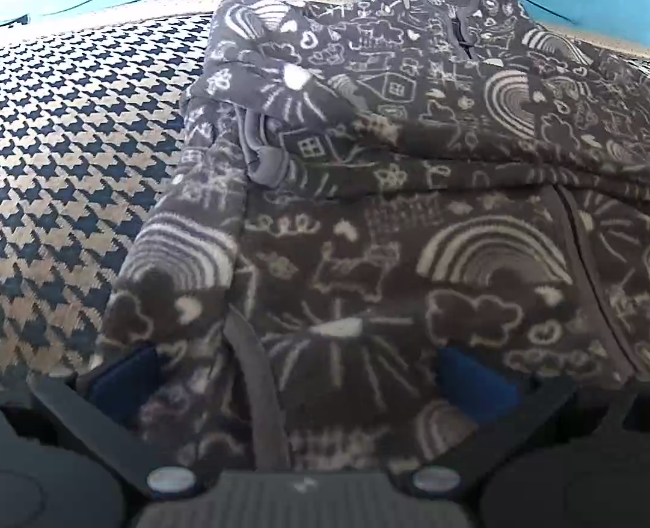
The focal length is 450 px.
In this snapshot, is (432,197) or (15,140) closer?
(432,197)

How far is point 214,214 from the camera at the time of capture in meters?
0.175

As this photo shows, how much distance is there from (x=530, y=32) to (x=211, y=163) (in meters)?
0.309

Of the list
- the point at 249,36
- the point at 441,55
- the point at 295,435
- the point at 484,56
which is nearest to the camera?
the point at 295,435

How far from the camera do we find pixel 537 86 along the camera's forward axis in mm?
263

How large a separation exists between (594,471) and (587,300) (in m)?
0.126

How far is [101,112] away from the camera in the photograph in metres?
0.262

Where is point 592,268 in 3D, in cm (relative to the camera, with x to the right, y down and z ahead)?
(11.8, 0.3, 17.3)

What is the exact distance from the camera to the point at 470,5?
354 millimetres

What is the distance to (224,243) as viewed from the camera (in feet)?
0.541

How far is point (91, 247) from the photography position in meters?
0.185

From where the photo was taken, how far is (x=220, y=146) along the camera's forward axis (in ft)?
0.670

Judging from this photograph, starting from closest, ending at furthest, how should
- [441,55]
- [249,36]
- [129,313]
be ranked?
[129,313] < [249,36] < [441,55]

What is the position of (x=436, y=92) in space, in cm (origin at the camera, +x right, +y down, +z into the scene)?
(6.8, -10.2, 25.1)

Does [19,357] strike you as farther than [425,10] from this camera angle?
No

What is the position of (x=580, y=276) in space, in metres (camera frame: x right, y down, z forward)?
(0.109, 0.006, 0.170)

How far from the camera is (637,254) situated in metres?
0.173

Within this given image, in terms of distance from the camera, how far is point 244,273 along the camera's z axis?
15.7 cm

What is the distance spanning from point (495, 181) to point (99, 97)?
0.863 feet

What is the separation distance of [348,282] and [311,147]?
0.073 meters

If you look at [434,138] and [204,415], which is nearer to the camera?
[204,415]

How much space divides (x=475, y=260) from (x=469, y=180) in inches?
1.80

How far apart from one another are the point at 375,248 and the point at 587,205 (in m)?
0.112
